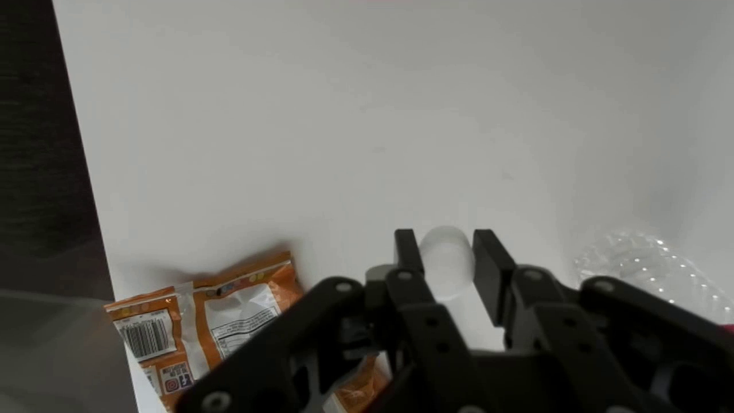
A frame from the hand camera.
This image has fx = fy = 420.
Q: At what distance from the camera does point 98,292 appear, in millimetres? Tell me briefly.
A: Point 98,292 sits 1289 mm from the camera.
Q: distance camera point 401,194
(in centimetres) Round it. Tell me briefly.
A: Point 401,194 is at a depth of 26 cm.
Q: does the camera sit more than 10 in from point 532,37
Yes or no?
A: No.
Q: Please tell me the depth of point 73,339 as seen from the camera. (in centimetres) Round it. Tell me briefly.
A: In camera coordinates, point 73,339 has a depth of 112 cm.
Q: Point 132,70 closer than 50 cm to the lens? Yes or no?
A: Yes.
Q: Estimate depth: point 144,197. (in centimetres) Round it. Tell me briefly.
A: Along the camera's viewing axis, point 144,197 is 28 cm out.
